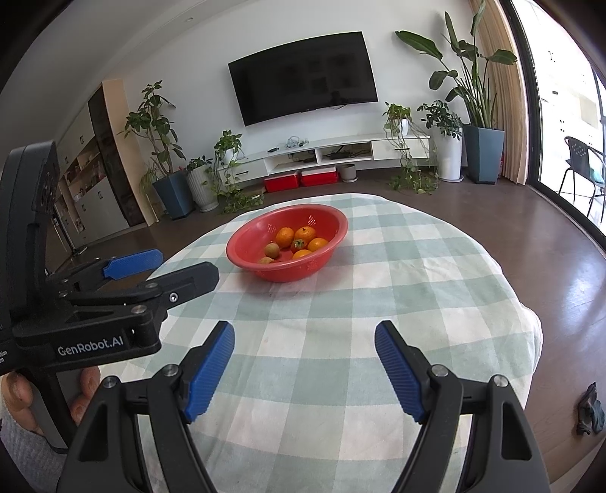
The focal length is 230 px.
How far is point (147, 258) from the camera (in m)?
0.175
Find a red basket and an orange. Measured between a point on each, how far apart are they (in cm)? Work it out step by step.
Red basket: at (247, 244), depth ≈ 40.5 cm
Orange: at (285, 237), depth ≈ 41.2 cm
Difference across the image ≈ 6.9 cm
Depth difference = 41.2 − 40.5 = 0.7 cm
Straight-line distance = √(difference across the image² + depth difference²) = √(6.9² + 0.7²) = 6.9 cm
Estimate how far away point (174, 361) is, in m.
0.256
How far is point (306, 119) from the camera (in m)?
1.987
